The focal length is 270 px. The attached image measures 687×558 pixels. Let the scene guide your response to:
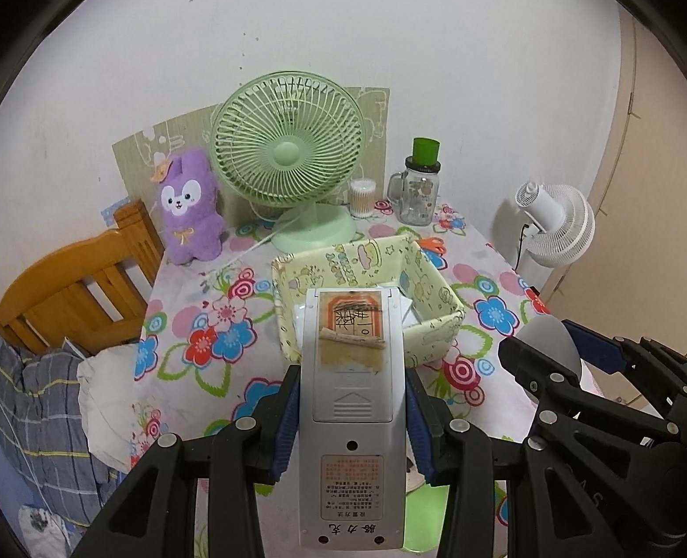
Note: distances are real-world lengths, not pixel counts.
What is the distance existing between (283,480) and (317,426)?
0.712 ft

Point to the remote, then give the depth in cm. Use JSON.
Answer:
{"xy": [352, 417], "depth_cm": 9.5}

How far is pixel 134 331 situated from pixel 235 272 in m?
0.485

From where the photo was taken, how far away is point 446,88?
19.34 inches

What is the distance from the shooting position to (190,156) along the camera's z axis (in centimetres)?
42.8

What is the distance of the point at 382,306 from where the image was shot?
11.9 cm

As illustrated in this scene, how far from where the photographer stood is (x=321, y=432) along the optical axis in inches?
3.63

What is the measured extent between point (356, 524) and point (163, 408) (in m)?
0.339

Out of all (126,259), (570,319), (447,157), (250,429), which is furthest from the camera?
(570,319)

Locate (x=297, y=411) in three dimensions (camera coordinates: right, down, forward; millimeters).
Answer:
(-18, 52, 97)

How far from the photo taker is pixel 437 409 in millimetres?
83

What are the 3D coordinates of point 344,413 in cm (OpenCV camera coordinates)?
(0.0, 5.2, 9.6)

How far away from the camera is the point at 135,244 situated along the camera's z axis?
478 millimetres

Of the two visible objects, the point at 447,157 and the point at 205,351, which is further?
the point at 447,157

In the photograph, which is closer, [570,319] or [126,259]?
[126,259]

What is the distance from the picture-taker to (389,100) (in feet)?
1.623

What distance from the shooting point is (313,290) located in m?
0.123

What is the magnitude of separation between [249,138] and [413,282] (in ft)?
0.963
